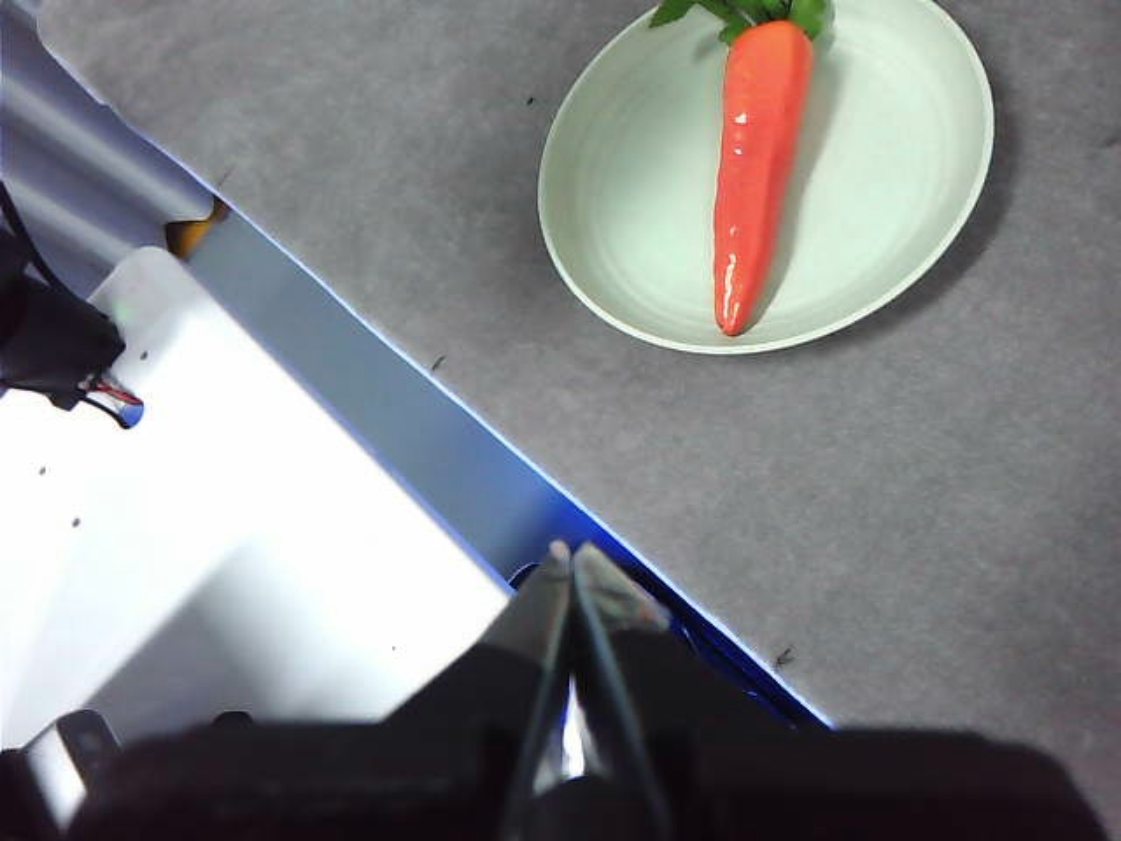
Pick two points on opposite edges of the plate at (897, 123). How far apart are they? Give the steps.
Physical size ≈ 19.6 cm
Opposite edges: (539, 189), (987, 167)
Size in the image = sqrt((987 - 539)^2 + (189 - 167)^2) = 449 px
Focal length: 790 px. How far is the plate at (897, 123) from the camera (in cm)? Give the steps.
Depth = focal length * physical size / size in the image = 790 * 19.6 / 449 = 34.5 cm
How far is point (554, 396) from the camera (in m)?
0.376
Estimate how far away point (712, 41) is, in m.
0.406
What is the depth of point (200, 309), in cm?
47.4
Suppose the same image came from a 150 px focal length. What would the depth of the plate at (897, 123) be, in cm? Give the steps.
Depth = focal length * physical size / size in the image = 150 * 19.6 / 449 = 6.5 cm
